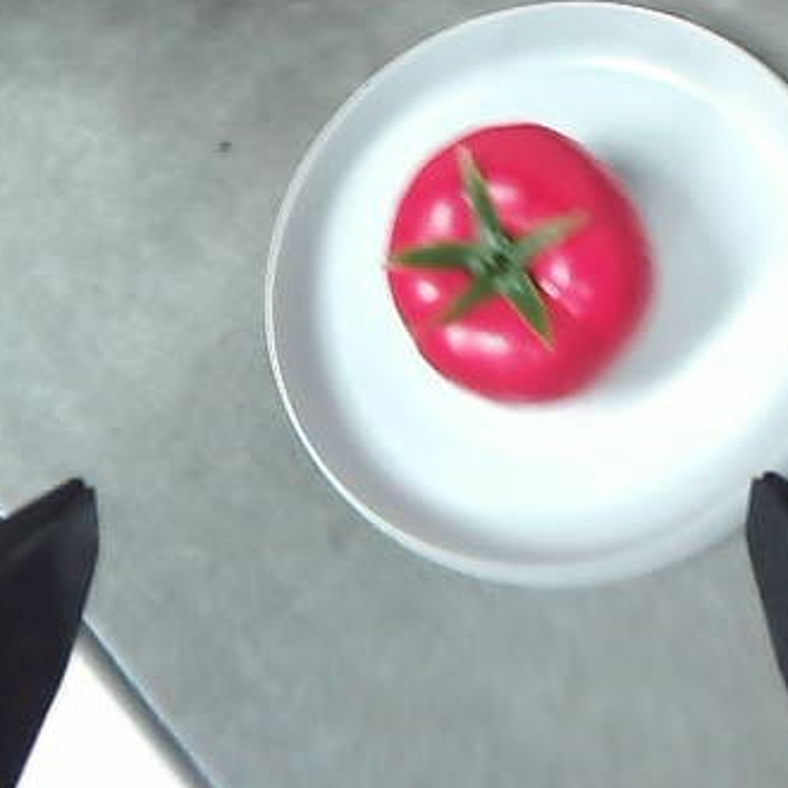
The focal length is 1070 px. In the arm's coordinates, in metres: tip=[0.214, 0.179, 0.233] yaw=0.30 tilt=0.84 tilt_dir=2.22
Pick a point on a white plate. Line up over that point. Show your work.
White plate: at (602, 483)
Where the gripper would land: (680, 638)
Offset right in the picture: about -0.018 m
Offset up in the picture: about 0.043 m
Picture right, in the arm's axes = (cos(yaw), sin(yaw)) = (cos(0.30), sin(0.30)) = (0.955, 0.296)
Picture up, in the arm's axes = (-sin(yaw), cos(yaw)) = (-0.296, 0.955)
Move = offset right * picture right + offset up * picture up = -0.018 * (0.955, 0.296) + 0.043 * (-0.296, 0.955) = (-0.030, 0.036) m
New position = tip + move = (0.214, 0.179) + (-0.030, 0.036) = (0.184, 0.215) m
Distance to move = sqrt((-0.030)^2 + 0.036^2) = 0.047 m
Already lined up (within 0.02 m)? 0.047 >= 0.02, so no
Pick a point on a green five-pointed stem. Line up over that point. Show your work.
Green five-pointed stem: at (495, 256)
Where the gripper would land: (680, 638)
Offset right in the picture: about -0.032 m
Offset up in the picture: about 0.093 m
Picture right, in the arm's axes = (cos(yaw), sin(yaw)) = (cos(0.30), sin(0.30)) = (0.955, 0.296)
Picture up, in the arm's axes = (-sin(yaw), cos(yaw)) = (-0.296, 0.955)
Move = offset right * picture right + offset up * picture up = -0.032 * (0.955, 0.296) + 0.093 * (-0.296, 0.955) = (-0.058, 0.079) m
New position = tip + move = (0.214, 0.179) + (-0.058, 0.079) = (0.156, 0.258) m
Distance to move = sqrt((-0.058)^2 + 0.079^2) = 0.098 m
Already lined up (within 0.02 m)? 0.098 >= 0.02, so no
